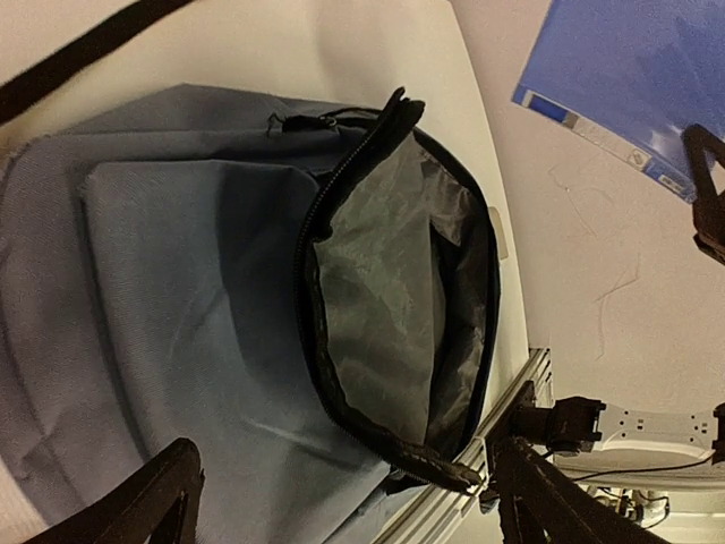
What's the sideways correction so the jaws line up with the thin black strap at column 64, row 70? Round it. 7 inches to the left.
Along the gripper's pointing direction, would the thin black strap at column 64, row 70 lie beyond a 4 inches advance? Yes.
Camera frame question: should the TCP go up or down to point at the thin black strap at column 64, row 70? Up.
